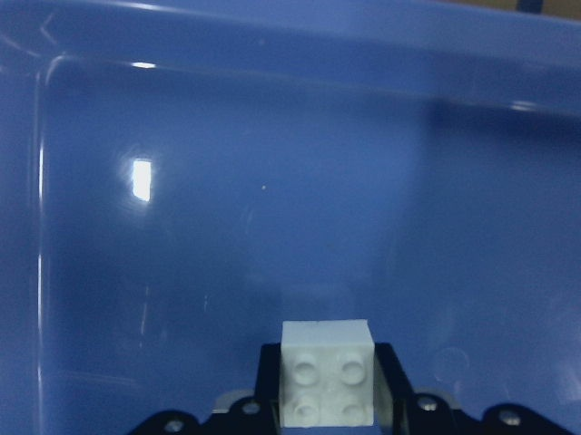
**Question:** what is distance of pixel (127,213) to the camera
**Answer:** about 165 mm

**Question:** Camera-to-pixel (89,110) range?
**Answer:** about 157 mm

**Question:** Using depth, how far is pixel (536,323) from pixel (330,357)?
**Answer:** about 96 mm

